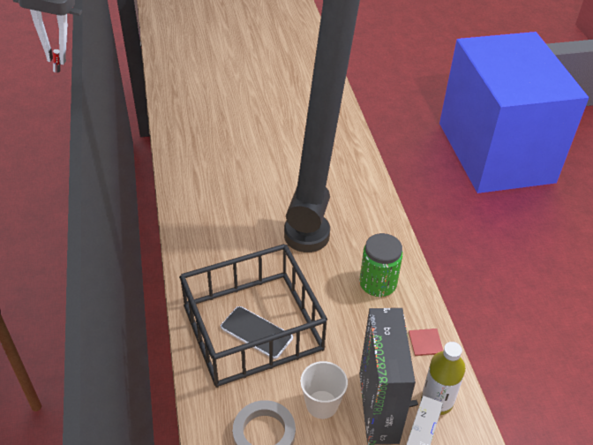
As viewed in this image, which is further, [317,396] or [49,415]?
[49,415]

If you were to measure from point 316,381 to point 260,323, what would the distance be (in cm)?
18.8

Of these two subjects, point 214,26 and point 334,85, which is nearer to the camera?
point 334,85

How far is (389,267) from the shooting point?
147.0 centimetres

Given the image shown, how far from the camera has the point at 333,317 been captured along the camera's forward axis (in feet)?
4.94

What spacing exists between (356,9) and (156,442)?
4.318ft

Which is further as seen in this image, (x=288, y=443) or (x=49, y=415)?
(x=49, y=415)

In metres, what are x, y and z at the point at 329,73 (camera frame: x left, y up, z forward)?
(-0.060, 0.268, 1.301)

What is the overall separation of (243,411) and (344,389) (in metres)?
0.19

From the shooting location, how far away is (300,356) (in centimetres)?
142.3

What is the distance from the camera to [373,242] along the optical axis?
1.49m

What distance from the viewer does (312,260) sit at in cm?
161.5

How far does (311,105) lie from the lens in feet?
4.50

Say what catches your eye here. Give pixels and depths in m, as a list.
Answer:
- cup (323, 388): 1.373 m
- bottle (445, 376): 1.265 m
- box (386, 376): 1.166 m
- jar (380, 265): 1.470 m

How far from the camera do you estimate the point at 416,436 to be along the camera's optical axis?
3.991 ft

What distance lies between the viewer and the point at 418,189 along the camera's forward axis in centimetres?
270.9

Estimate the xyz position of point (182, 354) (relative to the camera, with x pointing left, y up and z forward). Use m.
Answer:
(0.227, -0.262, 1.434)

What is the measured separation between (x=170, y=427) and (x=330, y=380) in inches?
32.22
